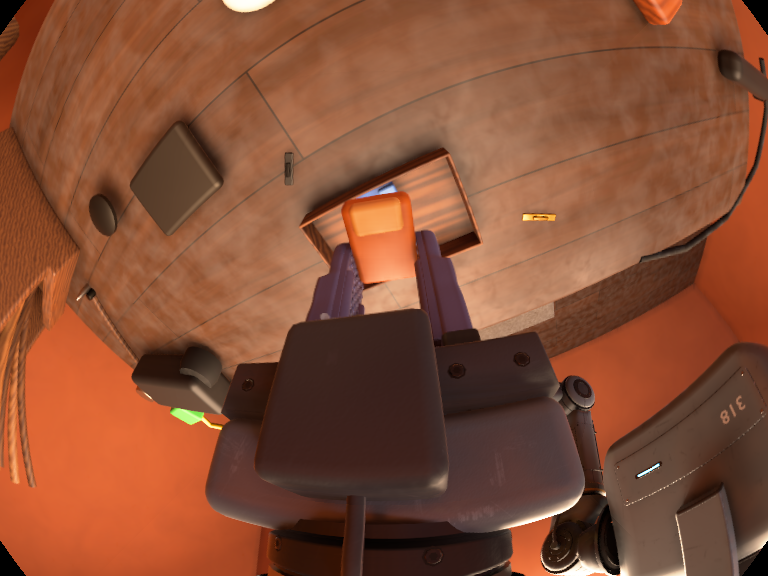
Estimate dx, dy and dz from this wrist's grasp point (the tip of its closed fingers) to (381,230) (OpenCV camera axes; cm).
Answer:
(-0.3, -0.9, -3.0)

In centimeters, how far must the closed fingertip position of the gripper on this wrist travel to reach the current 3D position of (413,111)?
17.5

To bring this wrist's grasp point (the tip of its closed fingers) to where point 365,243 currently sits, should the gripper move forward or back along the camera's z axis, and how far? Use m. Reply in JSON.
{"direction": "back", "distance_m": 0.020}

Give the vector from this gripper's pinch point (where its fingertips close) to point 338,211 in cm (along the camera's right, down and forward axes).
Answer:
(-5.3, -6.8, 14.1)

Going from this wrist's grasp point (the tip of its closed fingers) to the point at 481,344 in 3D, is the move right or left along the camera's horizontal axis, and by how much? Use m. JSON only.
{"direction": "right", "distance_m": 0.025}

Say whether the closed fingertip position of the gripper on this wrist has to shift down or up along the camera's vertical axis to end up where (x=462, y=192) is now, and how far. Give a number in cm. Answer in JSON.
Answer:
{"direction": "up", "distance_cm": 7.7}

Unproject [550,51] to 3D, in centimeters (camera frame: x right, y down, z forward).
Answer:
(17.2, -24.4, 17.4)

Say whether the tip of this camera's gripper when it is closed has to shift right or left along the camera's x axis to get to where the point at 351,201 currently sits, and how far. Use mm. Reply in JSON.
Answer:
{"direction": "left", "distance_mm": 18}

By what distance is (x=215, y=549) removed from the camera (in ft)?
3.87

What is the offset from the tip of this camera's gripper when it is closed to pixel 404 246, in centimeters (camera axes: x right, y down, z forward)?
(0.8, -0.3, -1.9)

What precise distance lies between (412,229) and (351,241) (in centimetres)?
3.1

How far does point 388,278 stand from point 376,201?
0.151ft

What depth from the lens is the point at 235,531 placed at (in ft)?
4.74

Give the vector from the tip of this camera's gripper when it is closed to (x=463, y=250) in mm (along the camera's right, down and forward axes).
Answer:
(86, -24, 139)

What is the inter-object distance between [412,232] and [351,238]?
0.100 feet

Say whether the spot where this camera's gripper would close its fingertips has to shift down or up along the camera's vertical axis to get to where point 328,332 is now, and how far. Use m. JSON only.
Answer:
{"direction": "down", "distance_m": 0.027}

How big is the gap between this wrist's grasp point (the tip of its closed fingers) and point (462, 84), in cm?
20.3

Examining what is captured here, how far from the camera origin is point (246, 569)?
125.7 cm

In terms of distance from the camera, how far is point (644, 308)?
4.861 ft

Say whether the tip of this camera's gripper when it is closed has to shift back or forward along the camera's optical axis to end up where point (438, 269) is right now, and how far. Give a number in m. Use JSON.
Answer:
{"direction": "back", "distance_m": 0.042}
